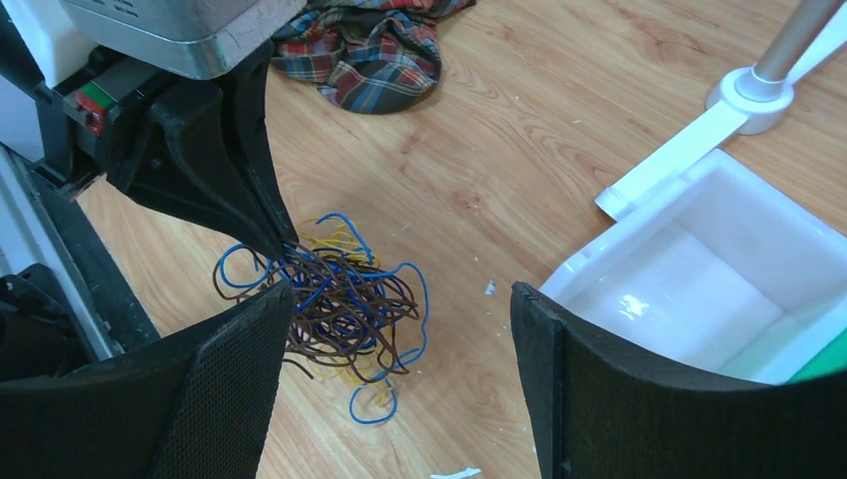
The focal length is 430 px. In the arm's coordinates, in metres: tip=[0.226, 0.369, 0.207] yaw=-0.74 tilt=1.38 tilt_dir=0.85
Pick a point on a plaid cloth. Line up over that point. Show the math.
Plaid cloth: pixel (357, 47)
Going straight down, the gripper lands at: (440, 390)
Error right in the image ≈ -0.077 m
Error up in the image ≈ 0.340 m
Image right, in the arm's axes = (cos(yaw), sin(yaw)) = (cos(-0.74), sin(-0.74)) = (0.738, -0.674)
Image up, in the arm's axes = (-sin(yaw), cos(yaw)) = (0.674, 0.738)
Move = error right * image right + error up * image up = -0.077 * (0.738, -0.674) + 0.340 * (0.674, 0.738) = (0.172, 0.303) m
New position = tip + move = (0.226, 0.369) + (0.172, 0.303) = (0.398, 0.672) m
Distance to move = sqrt(0.172^2 + 0.303^2) = 0.348 m
Lined up already (within 0.02 m)? 0.348 >= 0.02, so no
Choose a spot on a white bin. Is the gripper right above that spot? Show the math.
White bin: pixel (710, 278)
Going straight down, the gripper lands at: (440, 390)
Error right in the image ≈ 0.211 m
Error up in the image ≈ 0.076 m
Image right, in the arm's axes = (cos(yaw), sin(yaw)) = (cos(-0.74), sin(-0.74)) = (0.738, -0.674)
Image up, in the arm's axes = (-sin(yaw), cos(yaw)) = (0.674, 0.738)
Move = error right * image right + error up * image up = 0.211 * (0.738, -0.674) + 0.076 * (0.674, 0.738) = (0.207, -0.086) m
New position = tip + move = (0.226, 0.369) + (0.207, -0.086) = (0.433, 0.283) m
Distance to move = sqrt(0.207^2 + (-0.086)^2) = 0.224 m
Lined up (within 0.02 m)? 0.224 >= 0.02, so no
